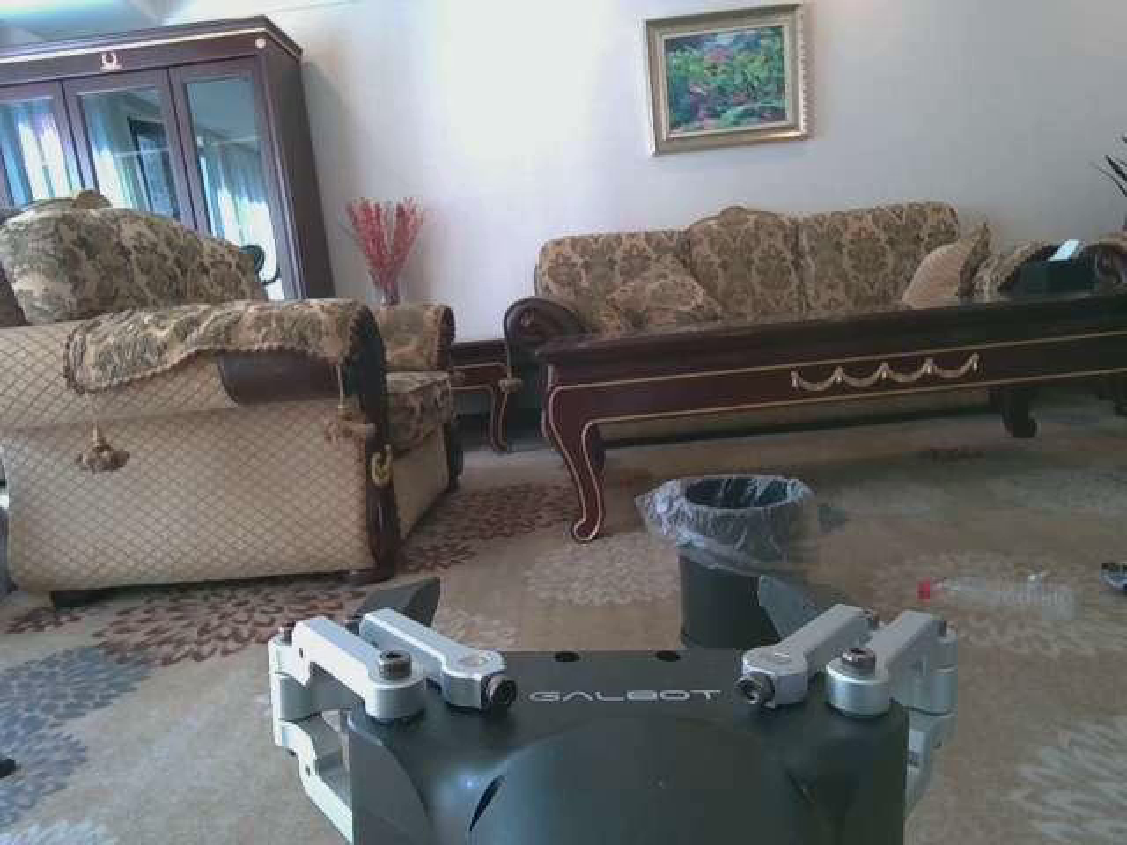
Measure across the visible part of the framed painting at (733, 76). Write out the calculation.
True size ≈ 78.7 cm
Edge pixels: (650, 86), (805, 69)
Size in pixels = √((805 − 650)² + (86 − 69)²) = 156 px
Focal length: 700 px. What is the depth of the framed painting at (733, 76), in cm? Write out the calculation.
Depth = focal length × true size ÷ size in pixels = 700 × 78.7 ÷ 156 = 353.1 cm
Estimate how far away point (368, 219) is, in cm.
347.3
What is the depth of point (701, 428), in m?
2.90
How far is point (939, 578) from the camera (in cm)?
136.5
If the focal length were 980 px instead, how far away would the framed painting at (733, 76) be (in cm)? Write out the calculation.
Depth = focal length × true size ÷ size in pixels = 980 × 78.7 ÷ 156 = 494.4 cm
